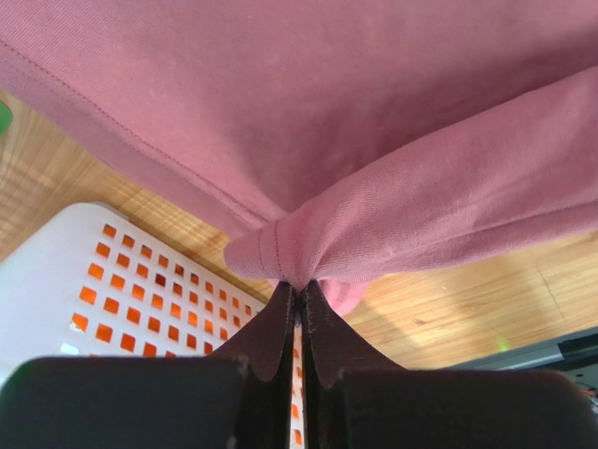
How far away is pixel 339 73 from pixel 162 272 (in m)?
0.129

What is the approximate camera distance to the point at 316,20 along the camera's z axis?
0.470ft

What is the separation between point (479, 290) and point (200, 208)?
18.8 centimetres

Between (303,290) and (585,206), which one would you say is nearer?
(303,290)

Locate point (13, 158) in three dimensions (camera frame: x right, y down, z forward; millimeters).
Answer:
(-137, -31, 193)

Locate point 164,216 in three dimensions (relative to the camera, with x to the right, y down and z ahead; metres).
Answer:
(-0.073, -0.004, 0.220)

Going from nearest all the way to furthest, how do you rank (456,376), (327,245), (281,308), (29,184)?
1. (456,376)
2. (281,308)
3. (327,245)
4. (29,184)

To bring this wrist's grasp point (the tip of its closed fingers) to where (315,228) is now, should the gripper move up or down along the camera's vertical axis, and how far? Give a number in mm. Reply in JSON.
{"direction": "up", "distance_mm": 19}

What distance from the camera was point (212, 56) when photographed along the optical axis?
6.05 inches

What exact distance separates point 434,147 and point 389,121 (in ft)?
0.087

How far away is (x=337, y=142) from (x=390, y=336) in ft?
0.633

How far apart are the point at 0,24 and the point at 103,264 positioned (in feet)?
0.323

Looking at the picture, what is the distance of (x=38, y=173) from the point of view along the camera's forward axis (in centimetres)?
20.0

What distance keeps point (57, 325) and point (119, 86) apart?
9.6 cm

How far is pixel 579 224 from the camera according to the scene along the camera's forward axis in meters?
0.173

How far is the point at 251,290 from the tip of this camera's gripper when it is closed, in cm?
12.7

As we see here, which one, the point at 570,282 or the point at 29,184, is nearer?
the point at 29,184

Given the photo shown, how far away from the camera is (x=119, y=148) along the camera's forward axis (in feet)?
0.613

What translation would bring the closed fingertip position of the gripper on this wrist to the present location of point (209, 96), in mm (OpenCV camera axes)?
(-37, -73, 17)

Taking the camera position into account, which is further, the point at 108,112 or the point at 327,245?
the point at 108,112

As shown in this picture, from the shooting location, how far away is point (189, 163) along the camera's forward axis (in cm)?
19.3

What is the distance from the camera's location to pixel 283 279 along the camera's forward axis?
5.22 inches

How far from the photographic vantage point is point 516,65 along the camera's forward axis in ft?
0.504

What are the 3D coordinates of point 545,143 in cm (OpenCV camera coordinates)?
(9.5, -3.1, 15.4)

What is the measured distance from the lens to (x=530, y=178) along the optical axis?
158mm

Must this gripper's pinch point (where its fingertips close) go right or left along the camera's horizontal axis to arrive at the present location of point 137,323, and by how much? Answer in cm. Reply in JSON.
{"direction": "left", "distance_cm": 7.0}

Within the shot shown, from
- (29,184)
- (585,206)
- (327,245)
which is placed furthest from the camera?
(29,184)
